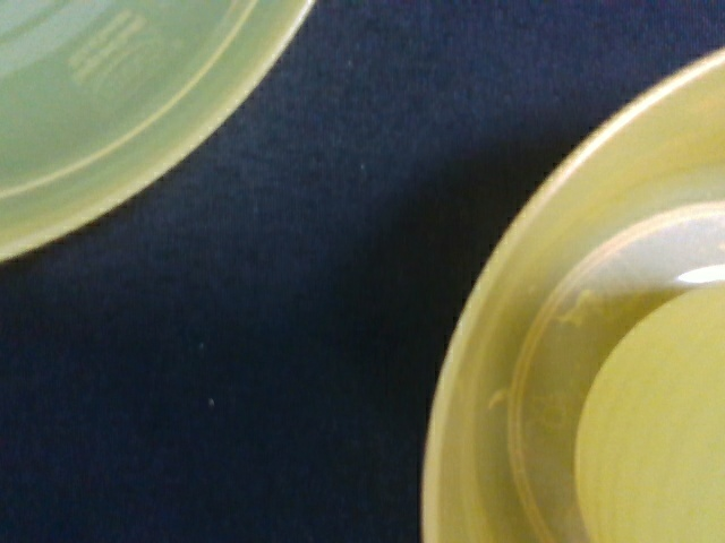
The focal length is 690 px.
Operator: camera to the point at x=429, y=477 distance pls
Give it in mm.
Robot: 81 mm
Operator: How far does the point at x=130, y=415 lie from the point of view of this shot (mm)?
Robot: 129 mm
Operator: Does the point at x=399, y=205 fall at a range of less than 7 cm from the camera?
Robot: no
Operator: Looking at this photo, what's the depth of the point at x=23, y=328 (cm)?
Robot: 12.9 cm
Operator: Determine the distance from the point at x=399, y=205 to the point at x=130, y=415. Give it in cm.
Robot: 6.4 cm
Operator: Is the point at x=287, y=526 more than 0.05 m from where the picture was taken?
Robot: yes
